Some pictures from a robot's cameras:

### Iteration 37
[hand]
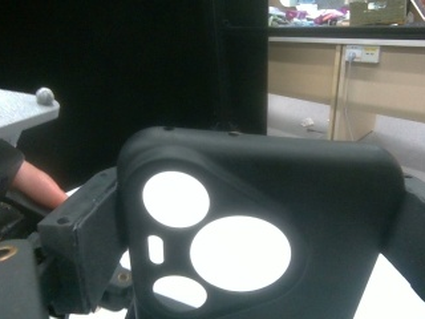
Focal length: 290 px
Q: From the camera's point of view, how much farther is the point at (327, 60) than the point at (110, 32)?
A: 463 mm
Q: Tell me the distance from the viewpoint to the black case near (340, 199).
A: 78 mm

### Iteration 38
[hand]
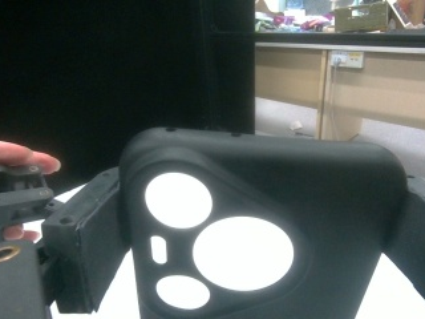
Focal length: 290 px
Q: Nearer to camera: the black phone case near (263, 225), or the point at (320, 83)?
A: the black phone case near (263, 225)
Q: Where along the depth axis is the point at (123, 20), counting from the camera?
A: 1202 mm
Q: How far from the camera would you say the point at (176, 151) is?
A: 77 mm
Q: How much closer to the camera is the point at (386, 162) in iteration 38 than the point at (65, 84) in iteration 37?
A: 943 mm
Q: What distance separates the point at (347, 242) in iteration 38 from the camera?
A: 82 mm
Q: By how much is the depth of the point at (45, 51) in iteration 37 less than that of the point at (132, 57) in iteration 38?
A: 296 mm
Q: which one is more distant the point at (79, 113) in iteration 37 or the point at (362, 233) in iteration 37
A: the point at (79, 113) in iteration 37
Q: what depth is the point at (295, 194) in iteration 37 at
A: 78 mm
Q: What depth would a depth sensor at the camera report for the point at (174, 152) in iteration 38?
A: 77 mm
